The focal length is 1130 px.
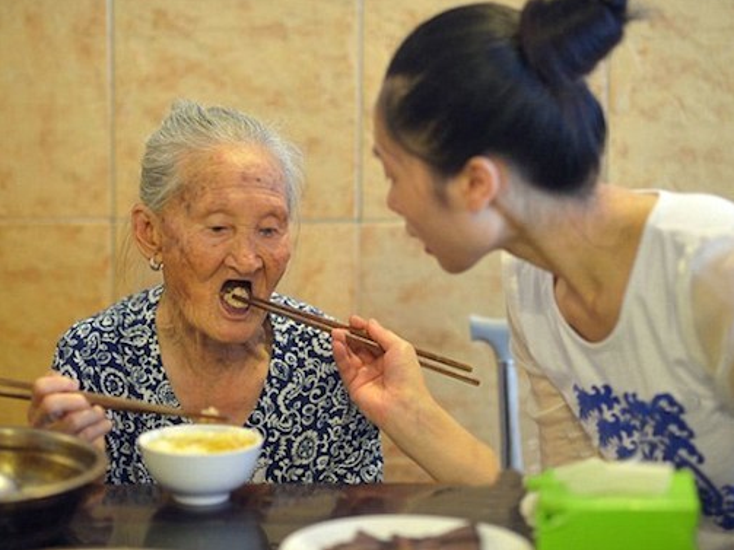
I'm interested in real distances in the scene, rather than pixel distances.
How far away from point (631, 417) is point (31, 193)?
63.9 inches

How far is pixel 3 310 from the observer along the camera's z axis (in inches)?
106

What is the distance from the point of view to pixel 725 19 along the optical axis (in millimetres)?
2658

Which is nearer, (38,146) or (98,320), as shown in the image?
(98,320)

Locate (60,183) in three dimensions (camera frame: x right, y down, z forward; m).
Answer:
(-0.72, -0.22, 2.65)

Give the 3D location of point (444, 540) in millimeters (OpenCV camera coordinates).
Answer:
(90, 311, 1328)

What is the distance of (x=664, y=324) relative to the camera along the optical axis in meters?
1.52

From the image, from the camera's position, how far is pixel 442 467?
180 cm

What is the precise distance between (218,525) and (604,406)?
571 mm

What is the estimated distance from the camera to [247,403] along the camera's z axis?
2.08 metres

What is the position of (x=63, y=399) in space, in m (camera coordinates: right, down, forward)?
(-0.45, 0.19, 1.68)

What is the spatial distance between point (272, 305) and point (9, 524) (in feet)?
2.48

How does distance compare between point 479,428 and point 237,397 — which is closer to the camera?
point 237,397

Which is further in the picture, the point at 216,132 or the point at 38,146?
the point at 38,146

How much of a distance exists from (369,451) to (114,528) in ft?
2.28

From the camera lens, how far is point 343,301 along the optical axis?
106 inches

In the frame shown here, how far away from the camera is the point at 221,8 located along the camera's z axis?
2610mm

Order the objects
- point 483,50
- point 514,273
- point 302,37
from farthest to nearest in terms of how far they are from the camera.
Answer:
1. point 302,37
2. point 514,273
3. point 483,50

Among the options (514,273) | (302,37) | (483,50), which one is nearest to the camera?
(483,50)

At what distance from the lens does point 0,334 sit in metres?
2.70

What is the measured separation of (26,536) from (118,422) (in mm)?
694

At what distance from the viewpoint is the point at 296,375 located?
2091mm

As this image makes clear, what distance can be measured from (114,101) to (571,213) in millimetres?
1424
